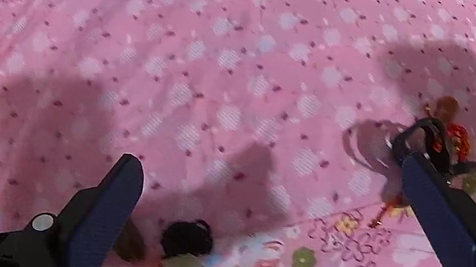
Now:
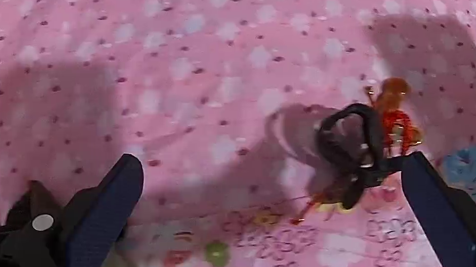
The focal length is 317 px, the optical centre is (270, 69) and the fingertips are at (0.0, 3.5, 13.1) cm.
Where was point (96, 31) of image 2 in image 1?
[164, 46]
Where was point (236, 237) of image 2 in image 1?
[321, 243]
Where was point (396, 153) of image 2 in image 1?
[453, 161]
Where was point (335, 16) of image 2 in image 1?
[392, 40]
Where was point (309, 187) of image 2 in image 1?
[382, 194]
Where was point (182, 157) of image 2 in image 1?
[267, 170]
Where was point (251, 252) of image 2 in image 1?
[336, 256]
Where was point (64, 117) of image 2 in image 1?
[135, 132]
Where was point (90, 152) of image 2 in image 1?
[167, 167]
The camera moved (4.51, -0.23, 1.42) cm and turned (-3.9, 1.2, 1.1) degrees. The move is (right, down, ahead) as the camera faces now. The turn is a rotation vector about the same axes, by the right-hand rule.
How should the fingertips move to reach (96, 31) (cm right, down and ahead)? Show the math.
Same point in image 1: (164, 46)
Lens distortion: too large to triangulate
Depth by eye ≈ 20.6 cm
Right of the camera ≈ -12.7 cm
Down from the camera ≈ -2.8 cm
From the fingertips = (right, down, depth) - fingertips = (-12.7, -2.8, 20.6) - (0.0, 3.5, 13.1) = (-12.7, -6.3, 7.5) cm
If I closed now, would that point be between the fingertips? no
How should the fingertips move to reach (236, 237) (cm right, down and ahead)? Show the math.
Same point in image 1: (321, 243)
Lens distortion: too large to triangulate
Depth by eye ≈ 15.0 cm
Right of the camera ≈ -1.8 cm
Down from the camera ≈ 8.9 cm
From the fingertips = (right, down, depth) - fingertips = (-1.8, 8.9, 15.0) - (0.0, 3.5, 13.1) = (-1.8, 5.4, 1.9) cm
If I closed now, would that point be between the fingertips? no
